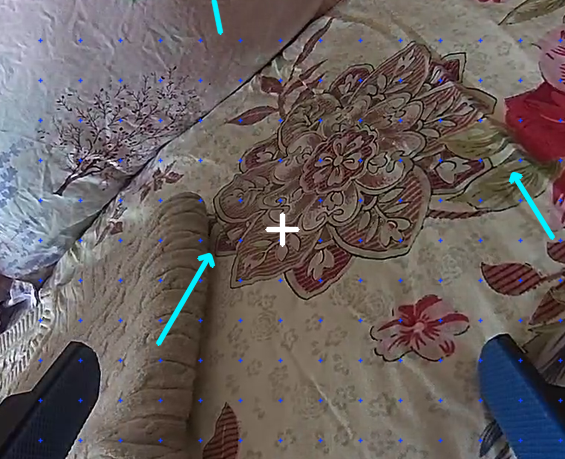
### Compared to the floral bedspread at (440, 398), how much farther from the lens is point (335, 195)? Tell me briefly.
The depth of point (335, 195) exceeds that of the floral bedspread at (440, 398) by 8 cm.

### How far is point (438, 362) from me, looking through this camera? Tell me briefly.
The camera sees point (438, 362) at a depth of 12 cm.

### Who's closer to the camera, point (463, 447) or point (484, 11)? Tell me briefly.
For point (463, 447) versus point (484, 11), closer to the camera is point (463, 447).

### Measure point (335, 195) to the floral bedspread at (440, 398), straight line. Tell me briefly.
The straight-line distance between point (335, 195) and the floral bedspread at (440, 398) is 10 cm.

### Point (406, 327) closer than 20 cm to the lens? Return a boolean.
true

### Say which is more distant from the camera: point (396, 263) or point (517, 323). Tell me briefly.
Of point (396, 263) and point (517, 323), the more remote from the camera is point (396, 263).

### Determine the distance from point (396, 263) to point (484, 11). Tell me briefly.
Measured in 3D, the distance from point (396, 263) to point (484, 11) is 13 cm.

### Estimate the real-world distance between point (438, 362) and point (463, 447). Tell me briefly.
The vector from point (438, 362) to point (463, 447) has a length of 3 cm.

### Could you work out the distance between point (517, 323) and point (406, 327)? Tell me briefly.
Straight-line distance, point (517, 323) to point (406, 327): 3 cm.

